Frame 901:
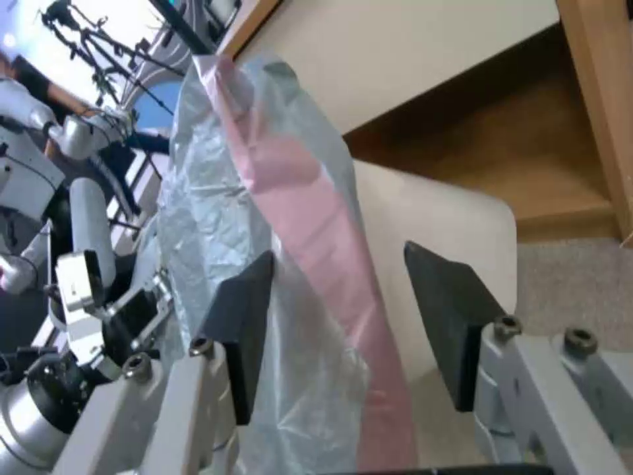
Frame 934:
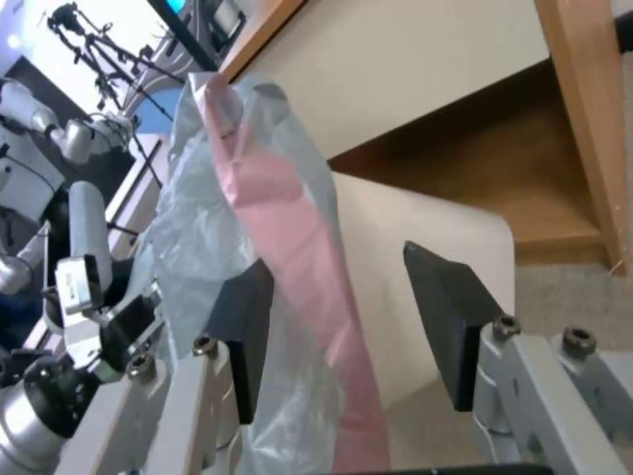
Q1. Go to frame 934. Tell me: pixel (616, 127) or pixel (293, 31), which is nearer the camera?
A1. pixel (293, 31)

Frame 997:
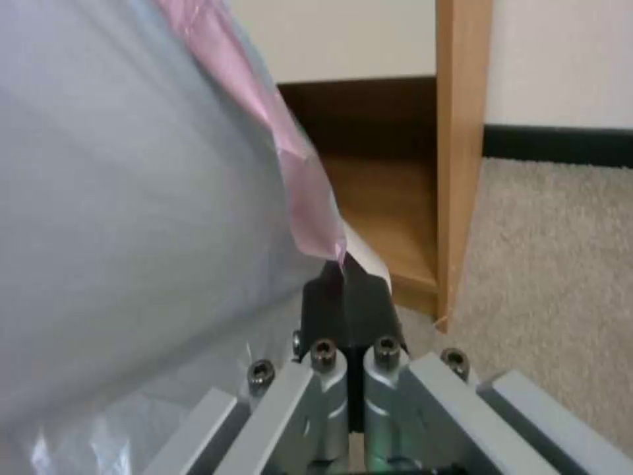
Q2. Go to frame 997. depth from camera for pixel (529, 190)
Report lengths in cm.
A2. about 58.0 cm

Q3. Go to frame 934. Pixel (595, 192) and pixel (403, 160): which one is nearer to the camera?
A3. pixel (595, 192)

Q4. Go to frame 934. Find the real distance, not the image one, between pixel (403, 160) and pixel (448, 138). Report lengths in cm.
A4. about 10.3 cm

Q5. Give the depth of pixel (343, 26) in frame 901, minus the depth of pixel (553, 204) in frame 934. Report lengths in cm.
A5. -10.1 cm

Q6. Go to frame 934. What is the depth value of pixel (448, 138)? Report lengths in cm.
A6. about 65.4 cm

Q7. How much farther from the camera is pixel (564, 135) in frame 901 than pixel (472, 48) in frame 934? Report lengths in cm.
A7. 14.2 cm

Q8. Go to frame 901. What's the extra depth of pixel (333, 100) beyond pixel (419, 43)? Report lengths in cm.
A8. about 9.4 cm

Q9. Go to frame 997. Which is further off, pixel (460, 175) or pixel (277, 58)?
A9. pixel (460, 175)

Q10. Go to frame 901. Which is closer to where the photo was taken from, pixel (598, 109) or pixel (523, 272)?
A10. pixel (598, 109)

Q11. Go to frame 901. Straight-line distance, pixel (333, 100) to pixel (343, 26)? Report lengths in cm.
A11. about 9.0 cm

